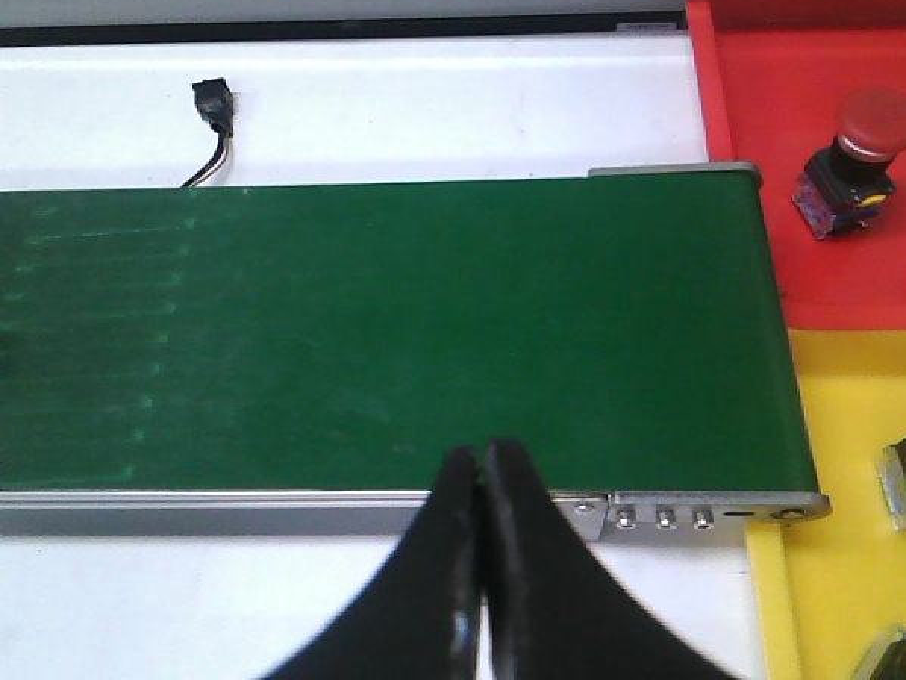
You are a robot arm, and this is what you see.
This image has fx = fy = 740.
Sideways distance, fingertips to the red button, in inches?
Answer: The side offset from the fingertips to the red button works out to 7.0 inches right.
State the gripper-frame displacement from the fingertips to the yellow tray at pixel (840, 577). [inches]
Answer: In gripper coordinates, the offset from the fingertips to the yellow tray at pixel (840, 577) is 5.8 inches right, 5.9 inches down and 6.3 inches forward.
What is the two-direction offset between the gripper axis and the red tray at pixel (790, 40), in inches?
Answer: In the end effector's frame, pointing the fingers straight at the red tray at pixel (790, 40) calls for a shift of 7.4 inches right and 2.3 inches up.
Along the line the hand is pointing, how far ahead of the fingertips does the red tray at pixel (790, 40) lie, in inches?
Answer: Projected onto the approach axis, the distance from the fingertips to the red tray at pixel (790, 40) comes to 15.9 inches.
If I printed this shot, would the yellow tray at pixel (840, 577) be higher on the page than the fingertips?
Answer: No.
